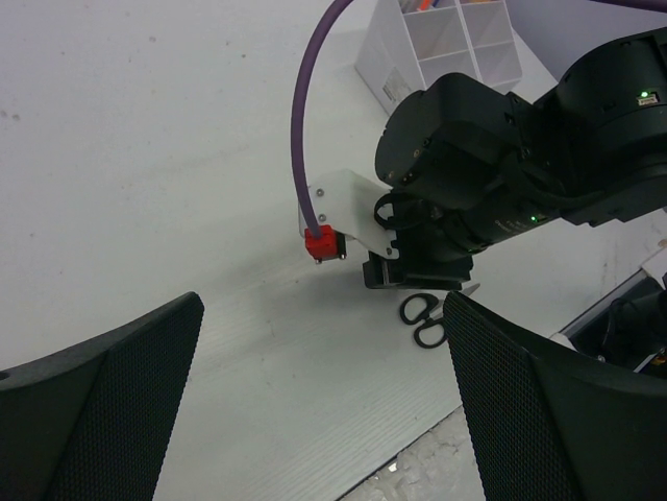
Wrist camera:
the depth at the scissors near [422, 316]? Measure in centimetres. That's 43.4cm.
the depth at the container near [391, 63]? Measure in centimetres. That's 50.6cm.
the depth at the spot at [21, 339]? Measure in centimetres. That's 32.2cm.
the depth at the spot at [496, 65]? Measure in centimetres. That's 57.2cm.
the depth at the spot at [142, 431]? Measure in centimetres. That's 10.6cm.
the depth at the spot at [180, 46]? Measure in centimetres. That's 49.6cm.
